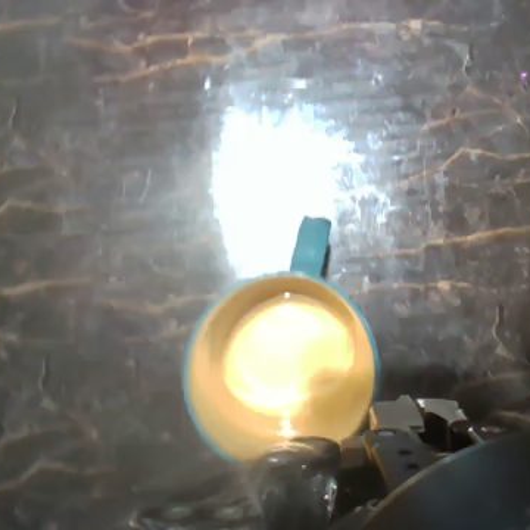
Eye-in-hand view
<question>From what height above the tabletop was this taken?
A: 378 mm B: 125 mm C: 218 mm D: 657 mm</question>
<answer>A: 378 mm</answer>
